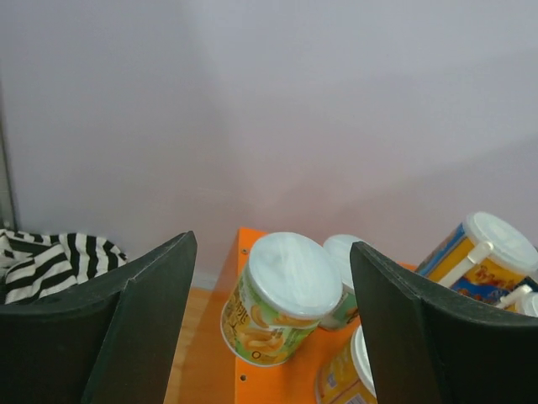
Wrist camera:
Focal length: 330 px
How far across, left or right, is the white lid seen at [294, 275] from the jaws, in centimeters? Right: 1.5 centimetres.
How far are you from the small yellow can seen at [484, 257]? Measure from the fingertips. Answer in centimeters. 20.7 centimetres.
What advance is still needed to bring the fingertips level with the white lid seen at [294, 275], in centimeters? 3.2 centimetres.
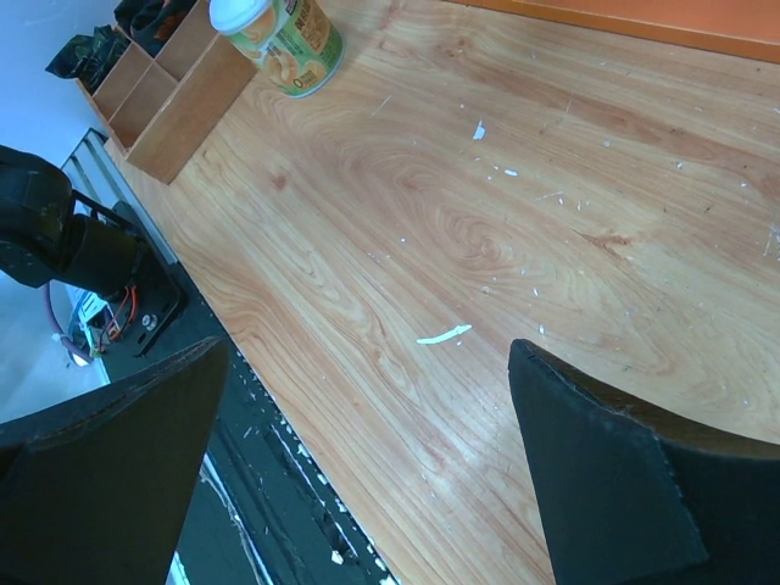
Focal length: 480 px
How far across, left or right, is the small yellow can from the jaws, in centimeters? Left: 7.1 centimetres.
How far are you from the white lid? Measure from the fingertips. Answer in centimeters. 32.7 centimetres.
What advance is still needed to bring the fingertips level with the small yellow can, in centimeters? 31.0 centimetres.
